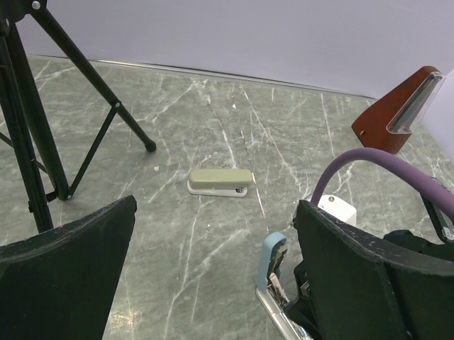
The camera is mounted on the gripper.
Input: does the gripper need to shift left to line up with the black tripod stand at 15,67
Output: Yes.
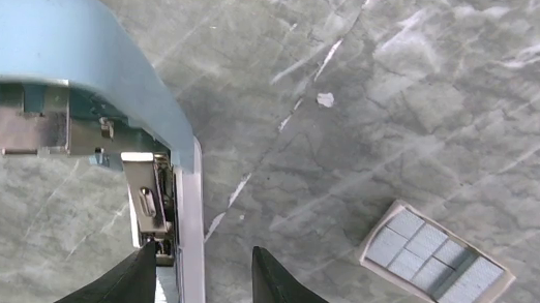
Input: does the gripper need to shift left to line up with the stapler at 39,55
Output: Yes.
